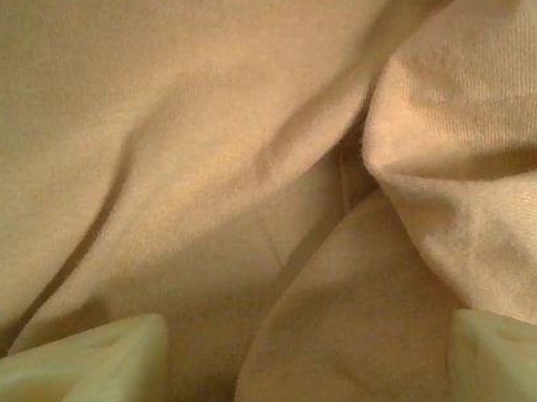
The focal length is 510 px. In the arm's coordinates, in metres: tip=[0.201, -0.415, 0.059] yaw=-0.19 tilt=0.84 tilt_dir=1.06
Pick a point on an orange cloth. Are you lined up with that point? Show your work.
Orange cloth: pixel (287, 96)
Where the gripper would land if lowered straight down: (294, 334)
Offset right in the picture ≈ -0.003 m
Offset up in the picture ≈ 0.049 m
Picture right, in the arm's axes = (cos(yaw), sin(yaw)) = (cos(-0.19), sin(-0.19)) = (0.982, -0.189)
Picture up, in the arm's axes = (-sin(yaw), cos(yaw)) = (0.189, 0.982)
Move = offset right × picture right + offset up × picture up = -0.003 × (0.982, -0.189) + 0.049 × (0.189, 0.982) = (0.006, 0.049) m
Target = tip + move = (0.201, -0.415) + (0.006, 0.049) = (0.207, -0.366) m
Distance to move = √(0.006² + 0.049²) = 0.049 m
Lined up (within 0.02 m)? 0.049 ≥ 0.02, so no
